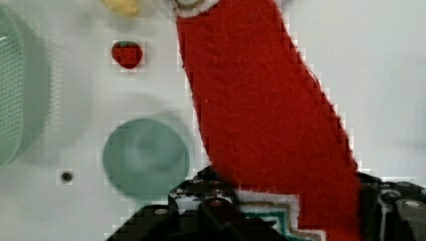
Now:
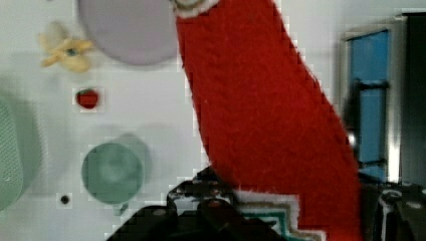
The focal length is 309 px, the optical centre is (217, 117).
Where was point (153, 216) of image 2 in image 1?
on the gripper
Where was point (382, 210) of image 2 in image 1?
on the gripper
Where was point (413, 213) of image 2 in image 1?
on the gripper
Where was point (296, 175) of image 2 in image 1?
moved
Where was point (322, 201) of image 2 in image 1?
moved
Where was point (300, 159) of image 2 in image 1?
moved
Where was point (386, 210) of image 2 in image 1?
on the gripper
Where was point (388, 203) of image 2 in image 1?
on the gripper
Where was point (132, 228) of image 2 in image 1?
on the gripper
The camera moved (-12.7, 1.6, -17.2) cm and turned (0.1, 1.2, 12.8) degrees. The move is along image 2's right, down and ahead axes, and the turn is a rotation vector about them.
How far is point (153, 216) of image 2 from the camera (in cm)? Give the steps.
In image 1: it moves with the camera, so can't triangulate
Depth: about 9.9 cm
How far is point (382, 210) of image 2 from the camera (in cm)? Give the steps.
In image 1: it moves with the camera, so can't triangulate
Depth: about 11.9 cm
